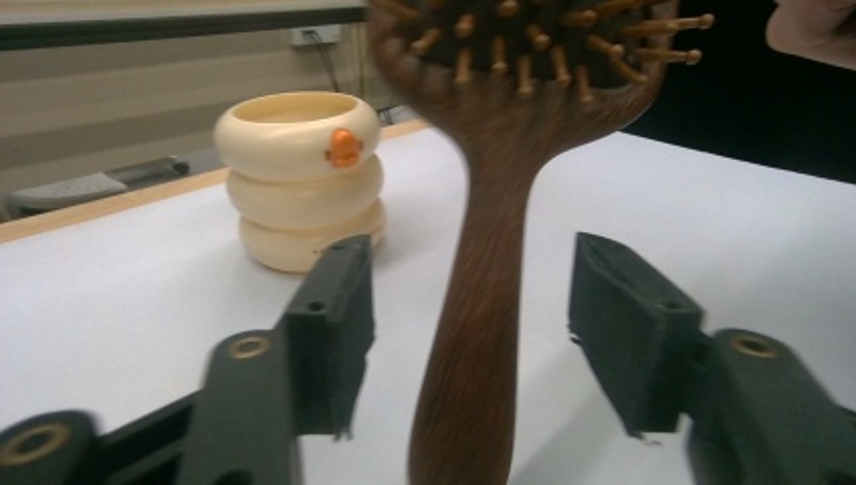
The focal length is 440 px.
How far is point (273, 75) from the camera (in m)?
1.418
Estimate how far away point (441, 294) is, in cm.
27.4
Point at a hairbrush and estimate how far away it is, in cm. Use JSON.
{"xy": [485, 281], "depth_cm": 12.1}
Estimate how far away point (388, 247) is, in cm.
32.1
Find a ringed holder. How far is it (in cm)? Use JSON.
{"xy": [299, 182], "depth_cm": 26.0}
